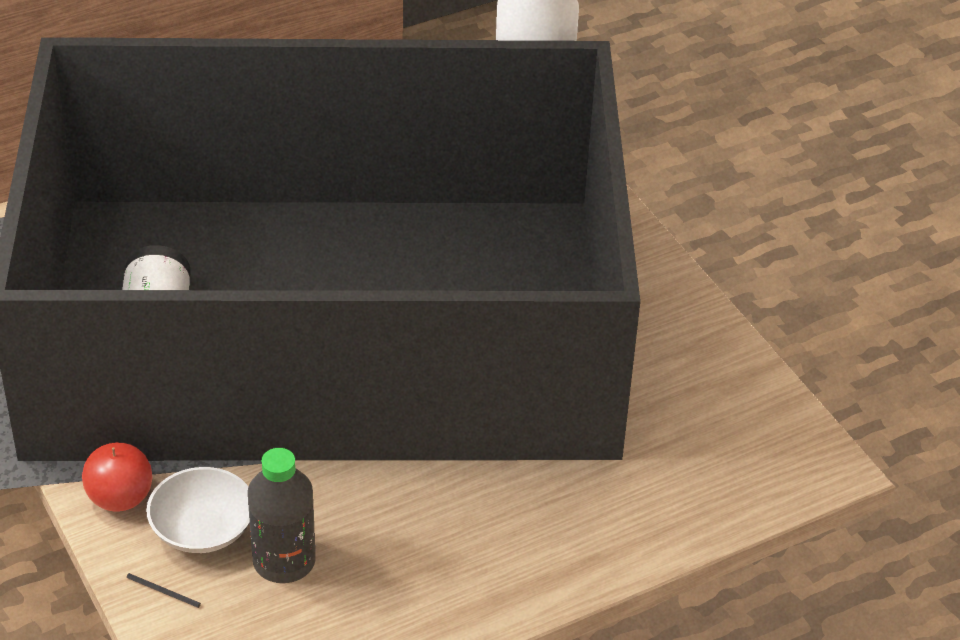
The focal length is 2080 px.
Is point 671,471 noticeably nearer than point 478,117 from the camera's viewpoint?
Yes

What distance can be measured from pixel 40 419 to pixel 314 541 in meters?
0.299

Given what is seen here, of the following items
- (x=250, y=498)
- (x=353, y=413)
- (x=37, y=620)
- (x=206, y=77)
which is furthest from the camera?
(x=37, y=620)

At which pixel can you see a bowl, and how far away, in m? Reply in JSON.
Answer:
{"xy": [199, 509], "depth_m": 2.012}

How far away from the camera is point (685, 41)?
12.059 ft

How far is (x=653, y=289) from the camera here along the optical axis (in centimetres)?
225.9

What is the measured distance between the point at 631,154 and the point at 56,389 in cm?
163.8

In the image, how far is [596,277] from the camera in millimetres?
2207

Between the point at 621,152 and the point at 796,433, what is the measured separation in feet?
1.105

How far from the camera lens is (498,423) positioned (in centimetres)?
203.6

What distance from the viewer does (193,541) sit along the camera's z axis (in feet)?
6.509

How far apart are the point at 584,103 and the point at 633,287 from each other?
375 millimetres

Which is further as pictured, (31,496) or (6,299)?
(31,496)

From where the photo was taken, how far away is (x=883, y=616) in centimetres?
277.3

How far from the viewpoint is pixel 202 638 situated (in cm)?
190.8

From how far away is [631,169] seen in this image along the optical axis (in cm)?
342.0

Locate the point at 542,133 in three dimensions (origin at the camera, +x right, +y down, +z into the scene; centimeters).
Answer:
(6.9, -20.5, 227.9)

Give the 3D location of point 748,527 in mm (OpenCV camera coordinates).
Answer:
(261, 202, 2021)
